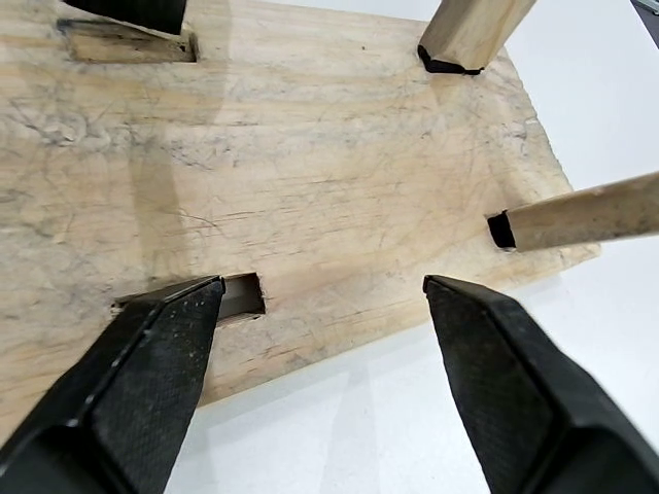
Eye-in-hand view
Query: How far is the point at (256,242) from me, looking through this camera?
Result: 109 millimeters
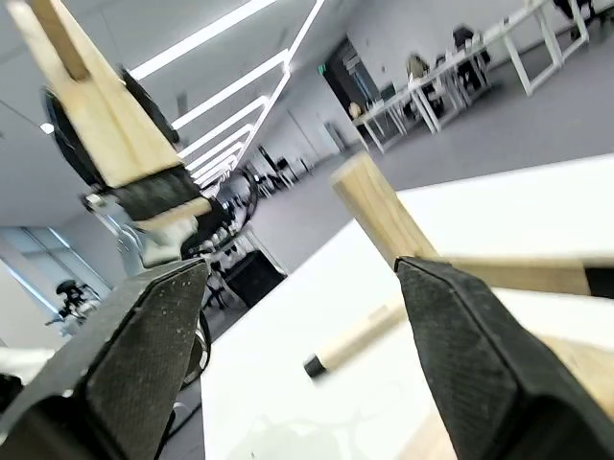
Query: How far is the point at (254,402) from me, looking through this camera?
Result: 467 millimeters
